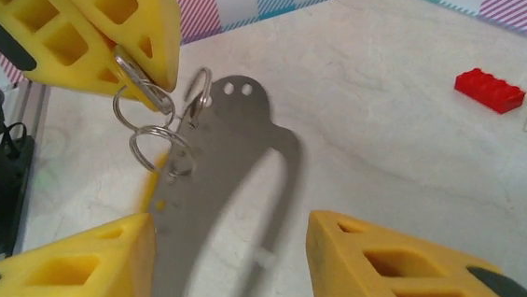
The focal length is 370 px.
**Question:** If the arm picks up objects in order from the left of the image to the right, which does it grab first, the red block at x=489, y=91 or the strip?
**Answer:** the strip

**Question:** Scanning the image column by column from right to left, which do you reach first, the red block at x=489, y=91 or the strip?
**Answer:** the red block

